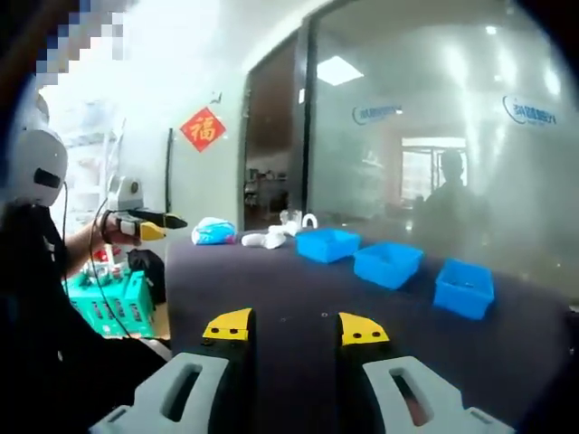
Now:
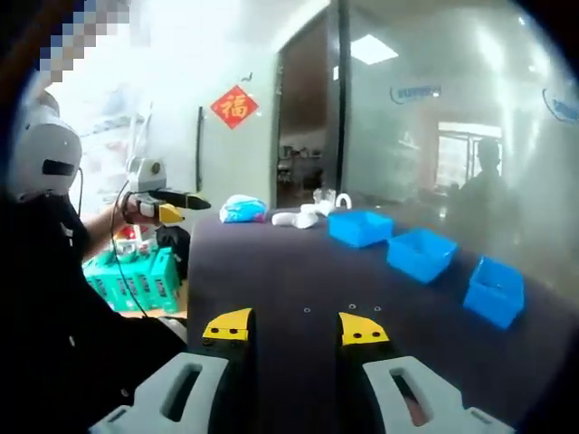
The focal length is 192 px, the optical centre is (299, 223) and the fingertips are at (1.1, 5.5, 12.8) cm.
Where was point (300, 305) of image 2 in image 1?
[277, 316]
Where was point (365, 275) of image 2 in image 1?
[334, 287]
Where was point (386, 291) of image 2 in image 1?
[356, 300]
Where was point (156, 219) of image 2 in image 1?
[137, 237]
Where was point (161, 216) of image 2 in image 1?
[142, 234]
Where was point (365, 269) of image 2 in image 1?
[334, 283]
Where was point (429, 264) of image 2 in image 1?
[396, 272]
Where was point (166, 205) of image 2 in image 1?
[147, 223]
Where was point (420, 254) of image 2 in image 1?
[387, 263]
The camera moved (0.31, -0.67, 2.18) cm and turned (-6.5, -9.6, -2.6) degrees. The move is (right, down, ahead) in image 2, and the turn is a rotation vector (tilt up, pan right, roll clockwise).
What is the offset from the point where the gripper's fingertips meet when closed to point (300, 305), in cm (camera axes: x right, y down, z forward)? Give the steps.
Match in image 1: (277, 316)
Lens distortion: too large to triangulate
Estimated depth ≈ 24.9 cm
Right of the camera ≈ 0.1 cm
Down from the camera ≈ 11.4 cm
From the fingertips = (right, down, depth) - fingertips = (0.1, 11.4, 24.9) - (1.1, 5.5, 12.8) = (-1.0, 5.9, 12.1) cm
If I closed now, would that point be between the fingertips? no
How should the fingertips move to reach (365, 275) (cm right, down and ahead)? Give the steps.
Match in image 1: (334, 287)
Lens distortion: small
Without the rotation = (334, 287) rotated by (6.5, 9.6, 2.6) degrees = (364, 268)
Disparity in y = 268 - 275 = -7 px, too small to triangulate
Estimated depth ≈ 32.7 cm
Right of the camera ≈ 11.9 cm
Down from the camera ≈ 9.5 cm
From the fingertips = (right, down, depth) - fingertips = (11.9, 9.5, 32.7) - (1.1, 5.5, 12.8) = (10.8, 4.0, 19.9) cm
If I closed now, would that point be between the fingertips? no
